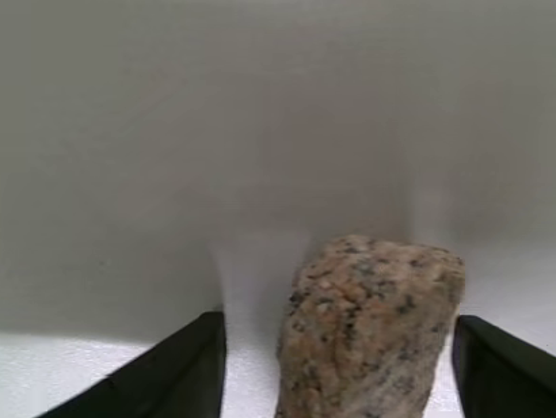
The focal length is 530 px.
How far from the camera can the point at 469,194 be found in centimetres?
10.8

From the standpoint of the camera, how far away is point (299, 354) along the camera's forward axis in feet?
0.25

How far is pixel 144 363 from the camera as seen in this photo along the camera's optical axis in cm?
7.9

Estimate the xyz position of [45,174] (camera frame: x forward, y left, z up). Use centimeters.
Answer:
(10.1, 4.4, 0.6)

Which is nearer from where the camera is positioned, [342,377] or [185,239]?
[342,377]

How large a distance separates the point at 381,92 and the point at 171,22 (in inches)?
1.62

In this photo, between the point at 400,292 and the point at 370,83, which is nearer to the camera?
the point at 400,292

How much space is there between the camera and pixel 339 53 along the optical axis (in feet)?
0.33

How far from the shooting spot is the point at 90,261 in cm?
10.6

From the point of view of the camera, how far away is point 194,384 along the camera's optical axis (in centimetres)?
7.7

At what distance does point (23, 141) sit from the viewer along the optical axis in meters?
0.10

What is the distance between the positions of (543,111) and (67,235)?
9.9cm

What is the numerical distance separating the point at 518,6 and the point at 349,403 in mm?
81

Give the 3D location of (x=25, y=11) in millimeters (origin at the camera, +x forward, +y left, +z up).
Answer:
(95, 44, 35)

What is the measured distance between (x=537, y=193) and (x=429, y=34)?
0.04m

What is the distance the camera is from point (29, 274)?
0.347 ft

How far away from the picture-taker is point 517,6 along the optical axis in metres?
0.10

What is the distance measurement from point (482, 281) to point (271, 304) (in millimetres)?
46

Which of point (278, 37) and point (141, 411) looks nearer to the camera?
point (141, 411)

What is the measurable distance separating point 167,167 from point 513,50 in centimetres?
7.1

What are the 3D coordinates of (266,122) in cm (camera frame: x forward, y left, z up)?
(10.2, 0.2, 1.6)
